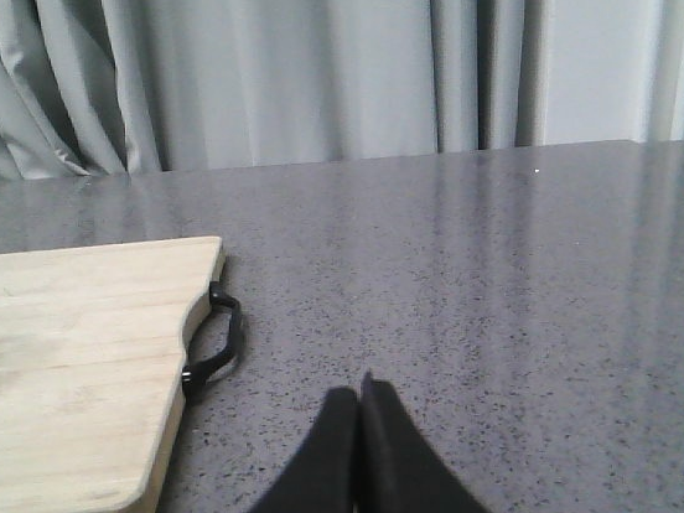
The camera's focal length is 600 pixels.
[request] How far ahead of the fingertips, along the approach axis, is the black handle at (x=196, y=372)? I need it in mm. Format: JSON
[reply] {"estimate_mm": 155}
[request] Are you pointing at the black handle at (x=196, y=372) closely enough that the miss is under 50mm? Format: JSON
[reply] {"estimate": false}
